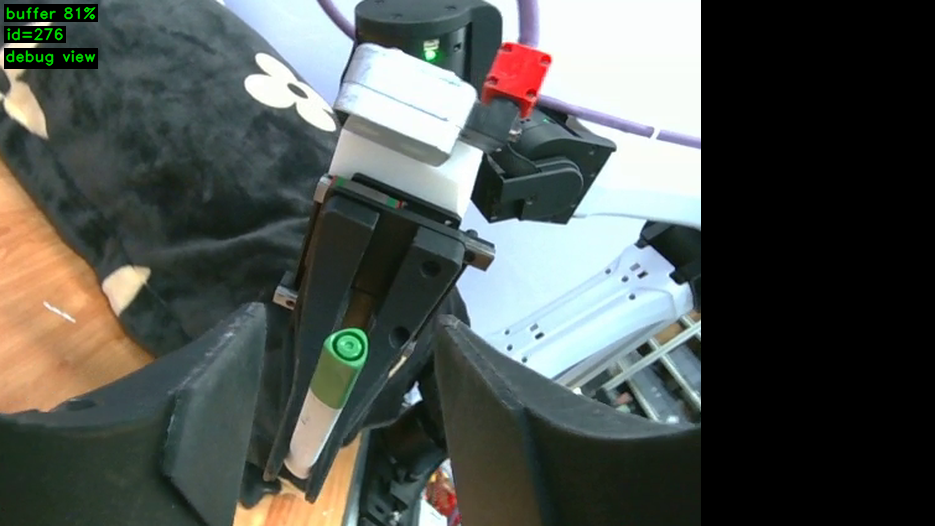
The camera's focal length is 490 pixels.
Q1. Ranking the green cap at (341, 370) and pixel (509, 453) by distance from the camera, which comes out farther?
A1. The green cap at (341, 370).

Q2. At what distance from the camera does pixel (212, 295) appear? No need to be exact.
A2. 381mm.

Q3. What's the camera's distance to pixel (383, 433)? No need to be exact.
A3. 524mm.

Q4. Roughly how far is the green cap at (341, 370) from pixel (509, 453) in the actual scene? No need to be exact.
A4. 65mm.

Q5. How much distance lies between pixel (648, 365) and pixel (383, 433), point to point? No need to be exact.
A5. 4695mm.

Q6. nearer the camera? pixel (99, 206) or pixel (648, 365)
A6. Pixel (99, 206).

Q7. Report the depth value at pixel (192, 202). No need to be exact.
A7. 387mm.

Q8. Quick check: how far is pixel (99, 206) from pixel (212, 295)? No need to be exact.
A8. 136mm.

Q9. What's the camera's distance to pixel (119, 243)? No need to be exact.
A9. 411mm.

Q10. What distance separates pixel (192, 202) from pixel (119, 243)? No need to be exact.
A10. 81mm.

